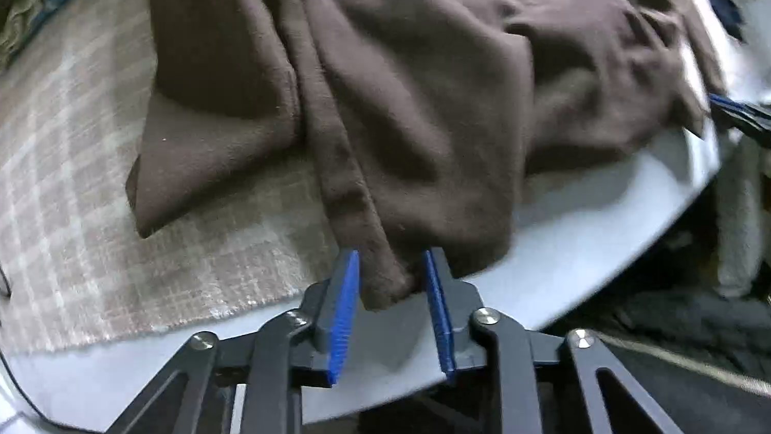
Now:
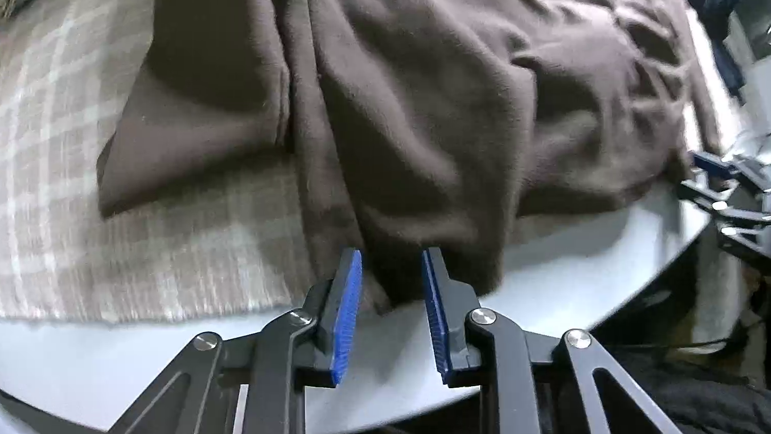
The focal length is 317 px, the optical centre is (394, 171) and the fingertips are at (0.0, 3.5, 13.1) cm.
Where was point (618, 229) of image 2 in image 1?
[627, 178]
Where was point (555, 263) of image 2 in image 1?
[566, 218]
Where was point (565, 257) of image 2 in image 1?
[576, 211]
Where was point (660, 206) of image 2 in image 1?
[668, 153]
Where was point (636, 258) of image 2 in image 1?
[647, 208]
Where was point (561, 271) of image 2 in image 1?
[572, 226]
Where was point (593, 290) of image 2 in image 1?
[606, 242]
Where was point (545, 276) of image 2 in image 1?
[557, 233]
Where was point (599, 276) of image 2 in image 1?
[611, 228]
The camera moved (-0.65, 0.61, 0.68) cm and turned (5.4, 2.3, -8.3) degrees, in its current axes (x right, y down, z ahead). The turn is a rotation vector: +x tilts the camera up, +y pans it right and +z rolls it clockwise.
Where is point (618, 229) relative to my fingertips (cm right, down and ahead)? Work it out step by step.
Match in image 1: (627, 178)
Lens distortion: too large to triangulate
Depth by eye ≈ 17.1 cm
Right of the camera ≈ 15.0 cm
Down from the camera ≈ 3.9 cm
From the fingertips = (right, down, depth) - fingertips = (15.0, 3.9, 17.1) - (0.0, 3.5, 13.1) = (15.0, 0.4, 4.0) cm
Would the fingertips close on that exact spot? no
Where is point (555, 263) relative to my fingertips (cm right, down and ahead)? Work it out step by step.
Match in image 1: (566, 218)
Lens distortion: too large to triangulate
Depth by eye ≈ 15.3 cm
Right of the camera ≈ 8.8 cm
Down from the camera ≈ 5.1 cm
From the fingertips = (right, down, depth) - fingertips = (8.8, 5.1, 15.3) - (0.0, 3.5, 13.1) = (8.8, 1.6, 2.2) cm
Would the fingertips close on that exact spot? no
